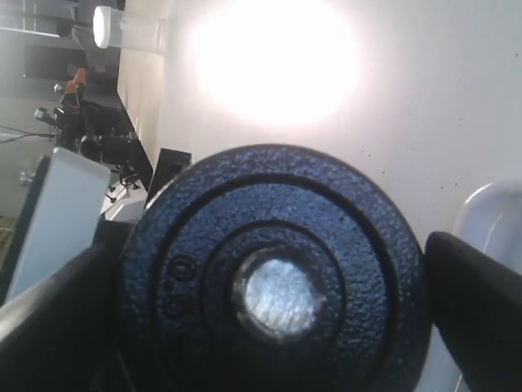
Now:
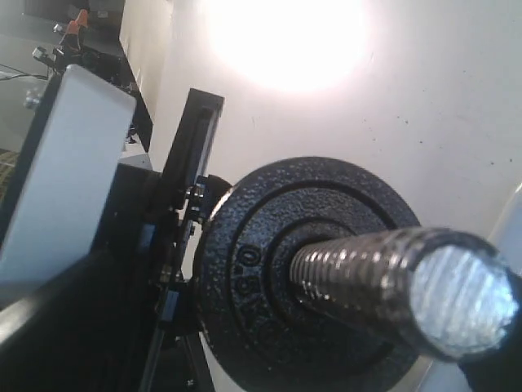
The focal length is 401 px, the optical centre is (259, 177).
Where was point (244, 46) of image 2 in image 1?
[229, 93]
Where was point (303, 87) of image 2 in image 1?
[282, 128]
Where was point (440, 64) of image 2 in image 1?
[391, 102]
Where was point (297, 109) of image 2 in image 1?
hidden
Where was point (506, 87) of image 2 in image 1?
[444, 119]
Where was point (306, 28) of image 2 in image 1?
[280, 75]
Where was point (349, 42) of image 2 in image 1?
[317, 86]
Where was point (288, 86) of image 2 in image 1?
[270, 128]
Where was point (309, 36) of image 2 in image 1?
[284, 82]
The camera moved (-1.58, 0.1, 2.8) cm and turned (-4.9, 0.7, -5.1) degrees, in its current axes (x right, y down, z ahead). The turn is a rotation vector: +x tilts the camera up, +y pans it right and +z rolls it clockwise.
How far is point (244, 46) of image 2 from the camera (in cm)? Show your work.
Match in image 1: (229, 93)
Lens distortion: small
Corrected for the turn = (229, 93) rotated by (4.9, -0.7, 5.1) degrees = (233, 54)
Parallax in x = 233 - 244 = -11 px
Pixels from centre = 233 - 259 = -26 px
Depth = (focal length × move right - pixels from centre × move ahead) / parallax = (401 × (-1.58) - (-26) × 2.8) / (-11) = (-633.58 - (-72.8)) / (-11) = -560.78 / (-11) = 51.0 cm
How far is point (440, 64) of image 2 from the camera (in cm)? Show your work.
Match in image 1: (391, 102)
Lens distortion: small
Corrected for the turn = (391, 102) rotated by (4.9, -0.7, 5.1) degrees = (396, 78)
Parallax in x = 396 - 440 = -44 px
Pixels from centre = 396 - 259 = 137 px
Depth = (focal length × move right - pixels from centre × move ahead) / parallax = (401 × (-1.58) - 137 × 2.8) / (-44) = (-633.58 - 383.6) / (-44) = -1017.18 / (-44) = 23.1 cm
